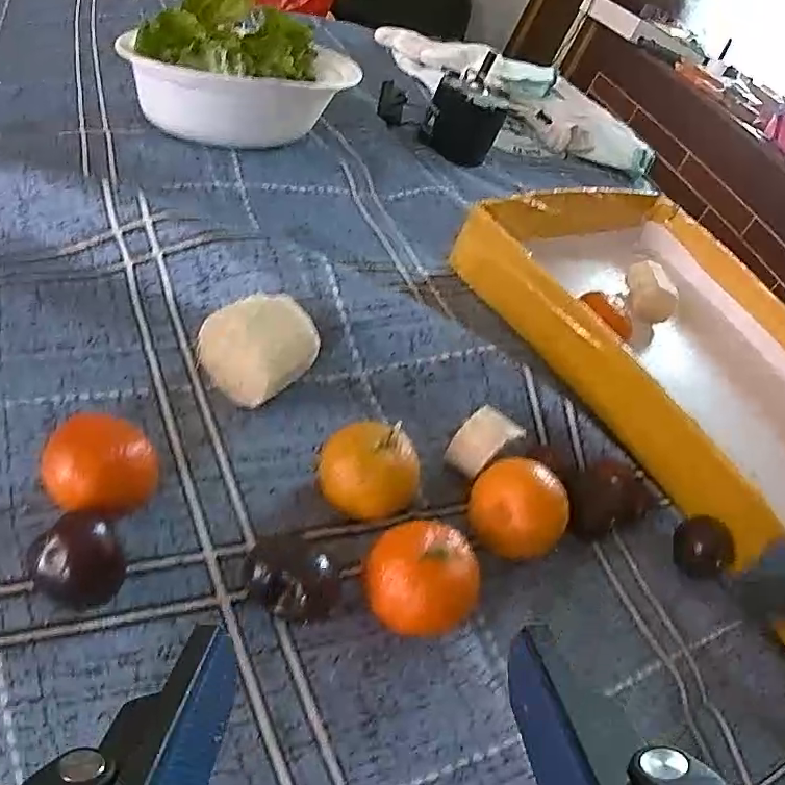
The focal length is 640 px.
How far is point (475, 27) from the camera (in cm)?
147.5
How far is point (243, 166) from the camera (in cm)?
33.2
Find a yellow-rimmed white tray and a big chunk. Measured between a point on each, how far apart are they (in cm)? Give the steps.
Yellow-rimmed white tray: at (596, 397), depth ≈ 29.4 cm
Big chunk: at (259, 350), depth ≈ 22.2 cm
Gap in the image plane ≈ 14.7 cm
Depth gap = 29.4 - 22.2 = 7.2 cm
Distance = sqrt(gap in the image plane^2 + depth gap^2) = sqrt(14.7^2 + 7.2^2) = 16.4 cm
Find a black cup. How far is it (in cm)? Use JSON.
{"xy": [462, 126], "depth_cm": 42.3}
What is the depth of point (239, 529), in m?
0.209
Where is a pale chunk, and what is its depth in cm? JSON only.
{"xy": [653, 289], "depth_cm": 36.3}
